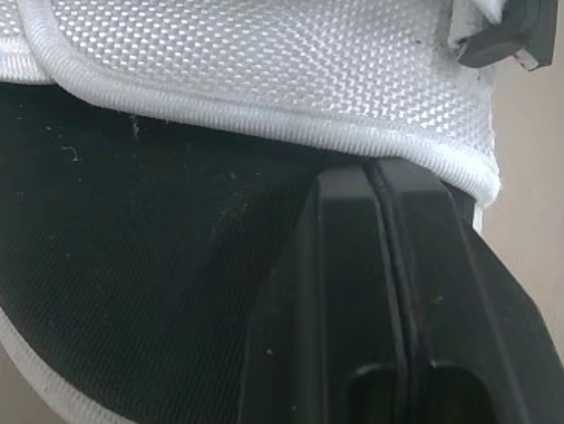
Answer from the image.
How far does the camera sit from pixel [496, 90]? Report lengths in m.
About 0.126 meters.

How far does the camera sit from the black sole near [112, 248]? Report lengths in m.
About 0.099 meters.

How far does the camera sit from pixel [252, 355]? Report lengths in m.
About 0.062 meters.

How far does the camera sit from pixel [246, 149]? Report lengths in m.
About 0.100 meters.

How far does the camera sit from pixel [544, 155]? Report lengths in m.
About 0.117 meters.

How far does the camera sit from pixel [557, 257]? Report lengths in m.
About 0.106 meters.

